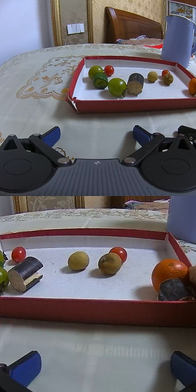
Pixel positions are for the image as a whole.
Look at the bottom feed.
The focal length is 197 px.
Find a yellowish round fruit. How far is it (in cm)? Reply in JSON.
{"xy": [78, 260], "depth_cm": 25.0}
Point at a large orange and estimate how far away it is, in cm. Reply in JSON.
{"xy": [169, 272], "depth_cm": 19.0}
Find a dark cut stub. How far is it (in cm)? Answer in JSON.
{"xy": [175, 292], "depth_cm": 17.4}
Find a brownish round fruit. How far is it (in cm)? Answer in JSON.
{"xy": [110, 263], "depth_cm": 24.0}
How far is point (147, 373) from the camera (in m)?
0.142
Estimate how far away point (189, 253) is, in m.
0.320
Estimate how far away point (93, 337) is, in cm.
17.2
